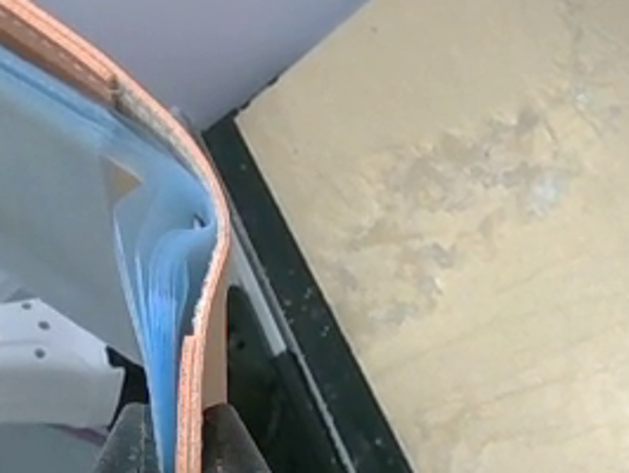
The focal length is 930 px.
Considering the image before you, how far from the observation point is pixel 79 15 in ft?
2.256

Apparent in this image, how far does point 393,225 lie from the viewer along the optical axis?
2.039ft

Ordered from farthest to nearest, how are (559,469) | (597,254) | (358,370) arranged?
(358,370)
(597,254)
(559,469)

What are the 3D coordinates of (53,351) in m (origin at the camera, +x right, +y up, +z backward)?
(-0.134, -0.058, -0.460)

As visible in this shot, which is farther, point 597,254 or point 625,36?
point 625,36

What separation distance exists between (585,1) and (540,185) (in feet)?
0.417

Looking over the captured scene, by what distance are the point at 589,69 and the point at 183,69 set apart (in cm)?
31.6

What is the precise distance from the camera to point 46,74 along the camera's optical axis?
12.1 cm

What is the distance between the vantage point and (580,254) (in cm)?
54.2

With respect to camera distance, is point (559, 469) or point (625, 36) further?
point (625, 36)

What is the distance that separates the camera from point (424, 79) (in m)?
0.661

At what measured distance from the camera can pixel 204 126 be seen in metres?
0.794

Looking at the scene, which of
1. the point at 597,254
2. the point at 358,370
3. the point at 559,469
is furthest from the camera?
the point at 358,370

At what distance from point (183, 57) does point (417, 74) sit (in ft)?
0.638

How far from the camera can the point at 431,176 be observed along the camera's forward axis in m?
0.622

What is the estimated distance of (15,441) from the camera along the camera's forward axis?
2.365ft

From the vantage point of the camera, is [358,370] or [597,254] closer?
[597,254]

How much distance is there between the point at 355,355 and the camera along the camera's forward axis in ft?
1.951

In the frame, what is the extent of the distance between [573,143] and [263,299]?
22.6 centimetres

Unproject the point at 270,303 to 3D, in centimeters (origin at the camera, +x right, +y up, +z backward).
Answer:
(-3.2, -4.8, -65.1)

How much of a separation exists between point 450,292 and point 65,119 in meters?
0.472

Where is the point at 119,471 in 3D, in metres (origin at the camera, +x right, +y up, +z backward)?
(-0.023, -0.028, -0.106)

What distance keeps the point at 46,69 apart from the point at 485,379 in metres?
0.451
